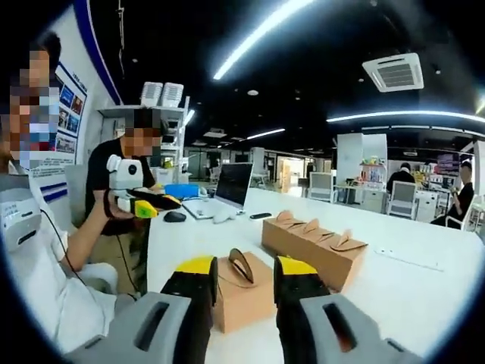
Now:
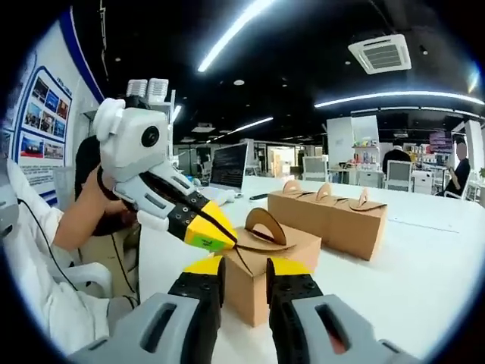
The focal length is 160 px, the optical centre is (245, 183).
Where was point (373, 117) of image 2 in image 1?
[383, 135]
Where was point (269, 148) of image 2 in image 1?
[279, 158]
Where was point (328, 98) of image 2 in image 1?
[340, 113]
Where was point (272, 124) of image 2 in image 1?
[283, 135]
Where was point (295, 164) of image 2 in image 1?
[304, 176]
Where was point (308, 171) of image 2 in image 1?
[313, 187]
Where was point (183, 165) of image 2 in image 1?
[192, 167]
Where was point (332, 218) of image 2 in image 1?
[313, 252]
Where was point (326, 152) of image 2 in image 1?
[335, 167]
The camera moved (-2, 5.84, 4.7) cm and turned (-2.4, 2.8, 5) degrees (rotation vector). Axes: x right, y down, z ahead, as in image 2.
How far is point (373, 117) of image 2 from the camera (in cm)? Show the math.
Match in image 1: (383, 135)
Lens distortion: too large to triangulate
Depth ≈ 268.6 cm
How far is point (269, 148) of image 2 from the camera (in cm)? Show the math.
Match in image 1: (279, 158)
Lens distortion: small
Corrected for the turn = (279, 158) rotated by (2.4, -2.8, -5) degrees = (269, 149)
Shift in y = 149 - 148 = 1 px, too small to triangulate
Depth ≈ 532.2 cm
